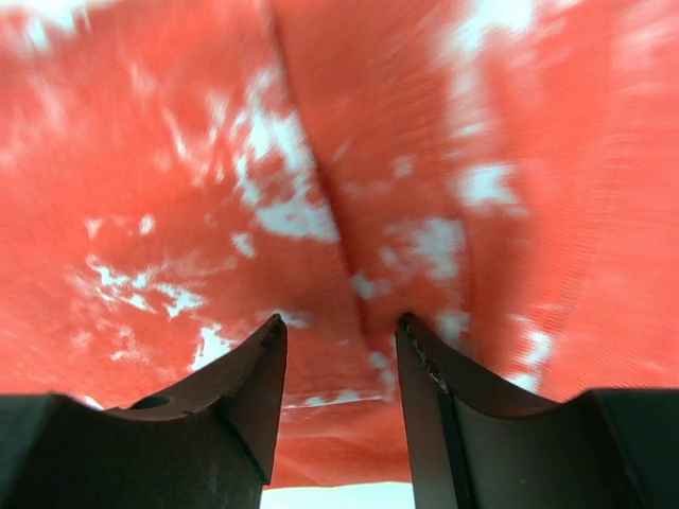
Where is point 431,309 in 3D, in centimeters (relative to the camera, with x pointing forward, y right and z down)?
(14.2, 2.9, 1.7)

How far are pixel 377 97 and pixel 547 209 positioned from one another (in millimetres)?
58

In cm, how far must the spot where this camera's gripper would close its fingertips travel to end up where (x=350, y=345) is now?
1.1

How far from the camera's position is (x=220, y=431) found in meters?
0.07

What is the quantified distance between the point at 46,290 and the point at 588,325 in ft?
0.66

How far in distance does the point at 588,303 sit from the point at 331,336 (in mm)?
86

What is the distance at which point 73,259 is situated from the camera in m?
0.15

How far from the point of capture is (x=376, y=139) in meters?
0.12

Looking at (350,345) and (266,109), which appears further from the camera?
(350,345)

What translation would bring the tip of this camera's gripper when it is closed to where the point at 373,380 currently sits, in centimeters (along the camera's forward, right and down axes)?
(1.2, 1.3, 2.4)

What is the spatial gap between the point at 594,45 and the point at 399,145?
0.172 feet

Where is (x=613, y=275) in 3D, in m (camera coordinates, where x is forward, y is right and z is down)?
(0.123, 0.080, 0.005)

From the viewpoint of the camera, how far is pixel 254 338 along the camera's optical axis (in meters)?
0.11

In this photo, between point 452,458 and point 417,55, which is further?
point 417,55

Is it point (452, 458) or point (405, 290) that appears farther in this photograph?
point (405, 290)

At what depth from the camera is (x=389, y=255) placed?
0.14 meters

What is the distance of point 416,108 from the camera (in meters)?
0.11

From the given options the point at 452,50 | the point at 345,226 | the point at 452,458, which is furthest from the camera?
the point at 345,226

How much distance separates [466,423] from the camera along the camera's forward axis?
6.3 cm

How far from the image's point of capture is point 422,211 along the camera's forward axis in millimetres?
127

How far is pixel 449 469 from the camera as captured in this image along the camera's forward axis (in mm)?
72

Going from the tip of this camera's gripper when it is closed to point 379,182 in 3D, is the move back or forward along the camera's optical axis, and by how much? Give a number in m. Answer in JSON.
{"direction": "back", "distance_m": 0.024}

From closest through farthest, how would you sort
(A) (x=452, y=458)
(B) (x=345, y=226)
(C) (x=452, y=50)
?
(A) (x=452, y=458), (C) (x=452, y=50), (B) (x=345, y=226)

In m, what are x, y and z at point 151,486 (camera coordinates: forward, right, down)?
(0.051, -0.024, 0.028)

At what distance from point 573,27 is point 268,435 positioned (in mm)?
127

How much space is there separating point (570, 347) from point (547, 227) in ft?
0.14

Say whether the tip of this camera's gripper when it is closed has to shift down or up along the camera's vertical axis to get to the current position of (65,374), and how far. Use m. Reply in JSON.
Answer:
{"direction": "down", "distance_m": 0.028}
